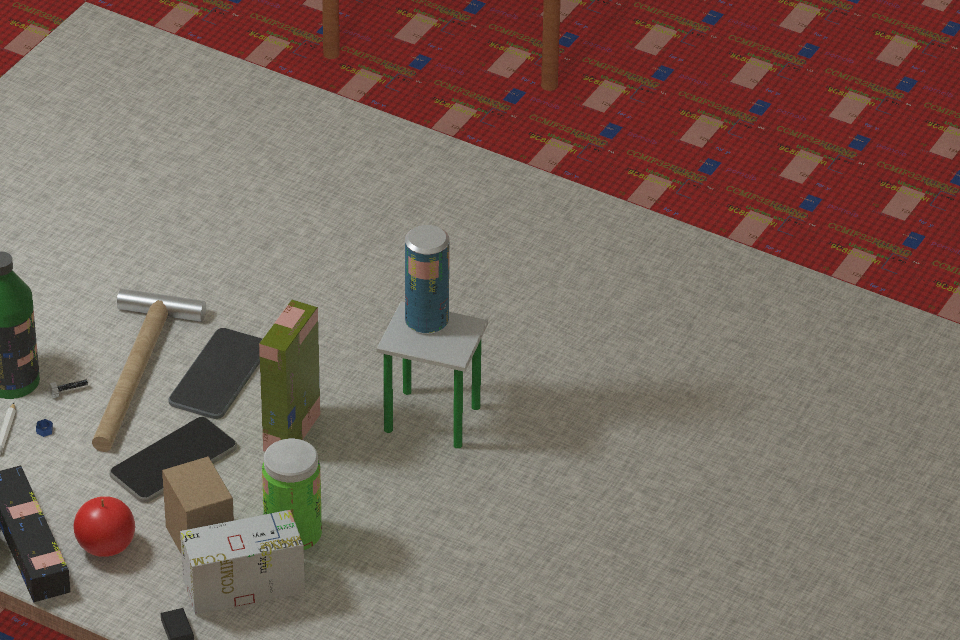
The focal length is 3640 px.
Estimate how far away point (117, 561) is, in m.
4.294
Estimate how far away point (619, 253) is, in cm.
473.0
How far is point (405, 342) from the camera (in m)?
4.383
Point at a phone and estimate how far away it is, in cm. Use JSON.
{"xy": [170, 454], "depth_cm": 442.1}
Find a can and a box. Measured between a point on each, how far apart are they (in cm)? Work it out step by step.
Can: pixel (427, 279), depth ≈ 433.3 cm
Box: pixel (290, 374), depth ≈ 435.1 cm
Gap across the image ≈ 19.9 cm
Depth gap = 435.1 - 433.3 = 1.8 cm
Distance = √(gap across the image² + depth gap²) = √(19.9² + 1.8²) = 20.0 cm
